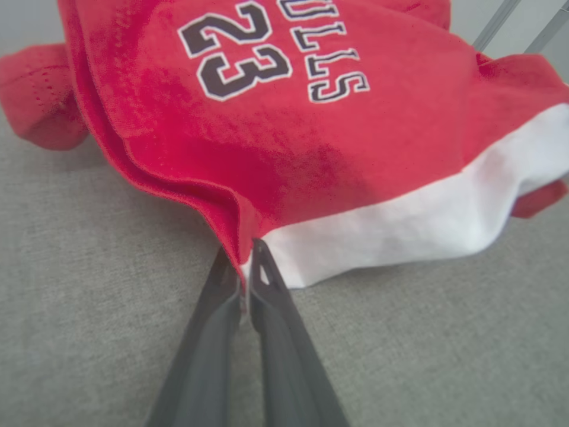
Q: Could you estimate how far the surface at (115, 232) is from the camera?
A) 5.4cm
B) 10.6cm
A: B) 10.6cm
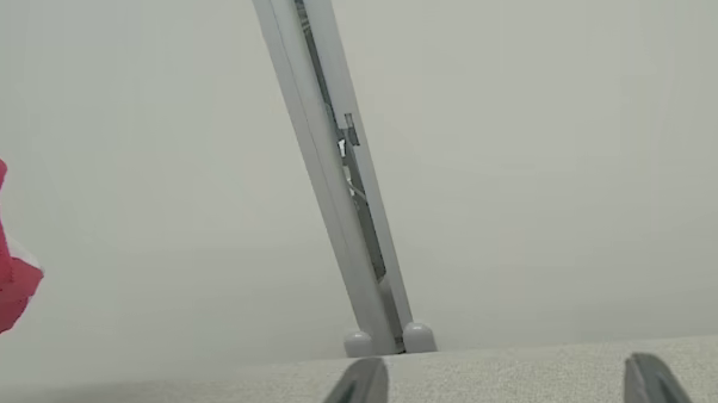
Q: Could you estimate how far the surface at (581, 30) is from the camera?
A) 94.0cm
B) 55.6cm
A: B) 55.6cm
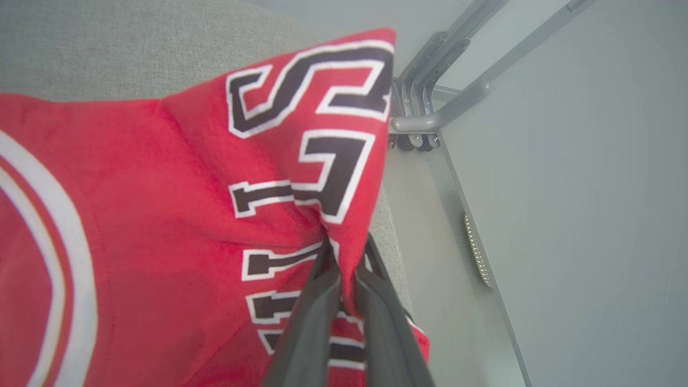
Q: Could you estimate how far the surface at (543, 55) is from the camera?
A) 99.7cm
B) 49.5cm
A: B) 49.5cm
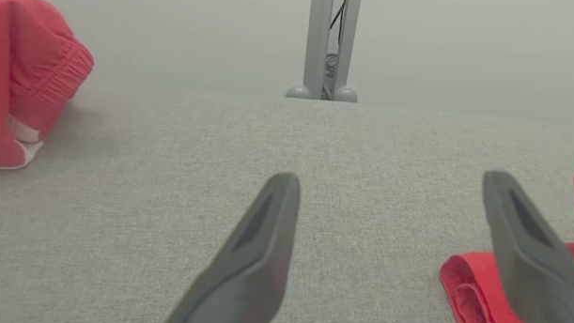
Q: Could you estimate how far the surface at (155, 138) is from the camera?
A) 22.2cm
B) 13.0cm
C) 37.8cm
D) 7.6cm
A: C) 37.8cm
